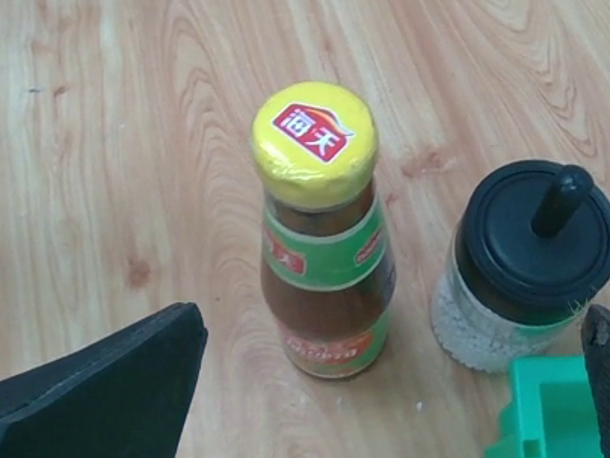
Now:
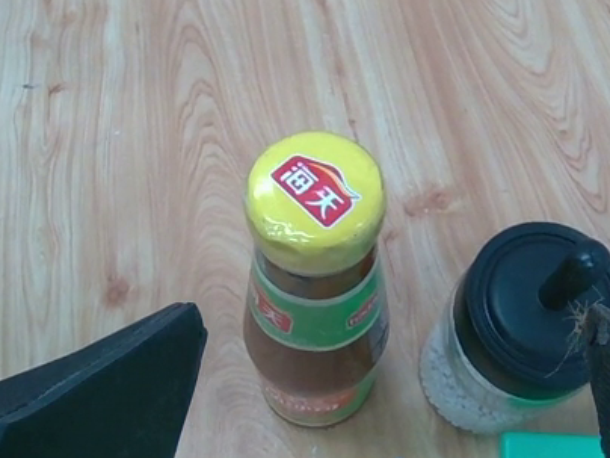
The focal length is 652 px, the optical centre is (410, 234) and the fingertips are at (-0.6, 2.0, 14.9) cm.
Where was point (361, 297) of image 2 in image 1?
[365, 233]
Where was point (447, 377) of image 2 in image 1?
[458, 319]
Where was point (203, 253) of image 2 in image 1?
[216, 230]
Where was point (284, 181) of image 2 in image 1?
[285, 127]
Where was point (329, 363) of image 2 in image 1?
[343, 306]
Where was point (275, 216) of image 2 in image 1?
[279, 158]
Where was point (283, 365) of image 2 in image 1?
[301, 310]
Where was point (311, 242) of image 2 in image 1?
[314, 177]
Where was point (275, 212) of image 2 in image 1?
[279, 154]
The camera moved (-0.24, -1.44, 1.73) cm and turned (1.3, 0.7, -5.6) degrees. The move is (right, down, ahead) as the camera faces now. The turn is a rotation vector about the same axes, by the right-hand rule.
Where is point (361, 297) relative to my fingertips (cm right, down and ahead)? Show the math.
Match in image 1: (365, 233)
Lens distortion: small
Corrected for the turn = (365, 233) rotated by (-1.3, -0.7, 5.6) degrees = (357, 243)
Disparity in y = 243 - 297 = -54 px
Pixels from centre = 243 - 234 = 9 px
Depth = (focal length · move down - pixels from centre · move ahead) / disparity = (652 · (-1.44) - 9 · 1.73) / (-54) = (-938.88 - 15.57) / (-54) = -954.45 / (-54) = 17.7 cm
Right of the camera = (x - centre x) · depth / focal length = (361 - 410) · 17.7 / 652 = -1.3 cm
Down from the camera = (y - centre y) · depth / focal length = (297 - 234) · 17.7 / 652 = 1.7 cm
From the fingertips = (right, down, depth) - fingertips = (-1.3, 1.7, 17.7) - (-0.6, 2.0, 14.9) = (-0.7, -0.3, 2.8) cm
Between the fingers? no
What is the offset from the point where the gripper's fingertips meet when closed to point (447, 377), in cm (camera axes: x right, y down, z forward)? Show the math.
Match in image 1: (458, 319)
Lens distortion: small
Corrected for the turn = (458, 319) rotated by (-1.3, -0.7, 5.6) degrees = (441, 338)
Disparity in y = 338 - 377 = -39 px
Pixels from centre = 338 - 234 = 104 px
Depth = (focal length · move down - pixels from centre · move ahead) / disparity = (652 · (-1.44) - 104 · 1.73) / (-39) = (-938.88 - 179.92) / (-39) = -1118.8 / (-39) = 28.7 cm
Right of the camera = (x - centre x) · depth / focal length = (447 - 410) · 28.7 / 652 = 1.6 cm
Down from the camera = (y - centre y) · depth / focal length = (377 - 234) · 28.7 / 652 = 6.3 cm
From the fingertips = (right, down, depth) - fingertips = (1.6, 6.3, 28.7) - (-0.6, 2.0, 14.9) = (2.2, 4.3, 13.8) cm
Between the fingers? no
